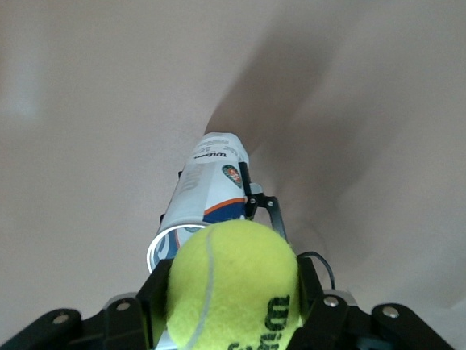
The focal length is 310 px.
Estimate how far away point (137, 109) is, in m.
0.413
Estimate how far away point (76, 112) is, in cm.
42.3
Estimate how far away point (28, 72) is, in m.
0.399
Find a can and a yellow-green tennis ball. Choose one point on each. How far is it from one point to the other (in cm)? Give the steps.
Can: pixel (208, 197), depth ≈ 26.4 cm
Yellow-green tennis ball: pixel (233, 283), depth ≈ 11.7 cm
Difference in the image plane ≈ 3.5 cm
Depth difference = 26.4 - 11.7 = 14.7 cm
Distance = sqrt(difference in the image plane^2 + depth difference^2) = sqrt(3.5^2 + 14.7^2) = 15.1 cm
